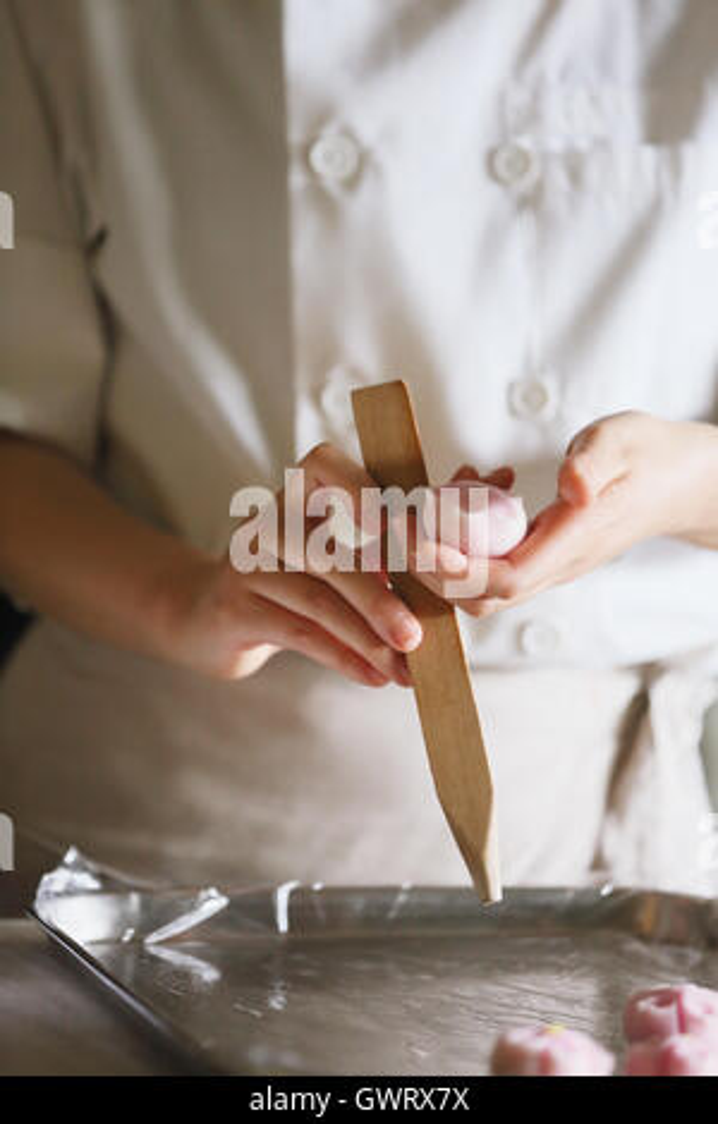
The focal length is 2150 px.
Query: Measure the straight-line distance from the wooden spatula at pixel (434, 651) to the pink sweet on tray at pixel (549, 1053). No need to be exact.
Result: 20 centimetres
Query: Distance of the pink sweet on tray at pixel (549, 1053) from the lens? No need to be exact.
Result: 80 centimetres
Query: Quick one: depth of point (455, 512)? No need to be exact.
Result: 90 centimetres
